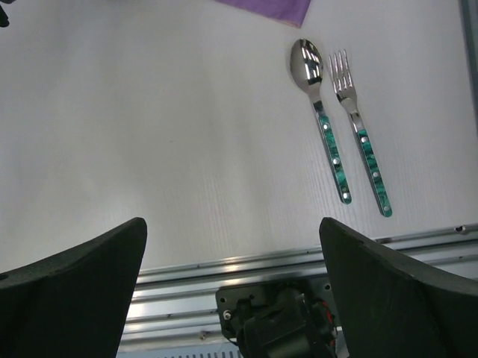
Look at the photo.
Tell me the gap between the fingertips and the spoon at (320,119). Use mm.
267 millimeters
